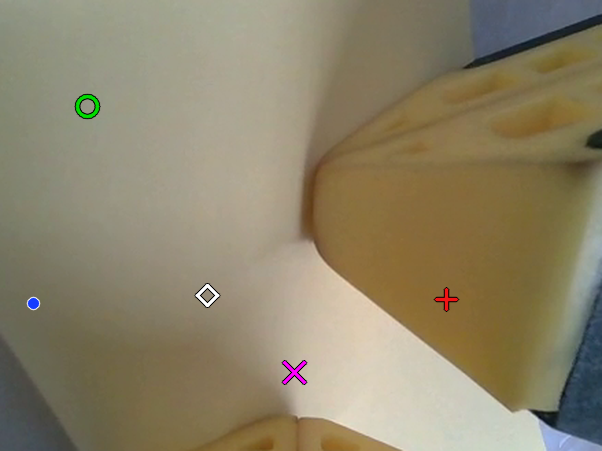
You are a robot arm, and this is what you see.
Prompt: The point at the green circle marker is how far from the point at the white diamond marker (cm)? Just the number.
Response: 3.0

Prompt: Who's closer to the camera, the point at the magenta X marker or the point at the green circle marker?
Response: point at the green circle marker

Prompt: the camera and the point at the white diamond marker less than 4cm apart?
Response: no

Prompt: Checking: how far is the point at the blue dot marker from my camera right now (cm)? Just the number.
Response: 6.1

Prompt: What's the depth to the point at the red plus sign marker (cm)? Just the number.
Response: 6.8

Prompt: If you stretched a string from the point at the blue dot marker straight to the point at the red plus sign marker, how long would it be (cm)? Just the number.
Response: 5.0

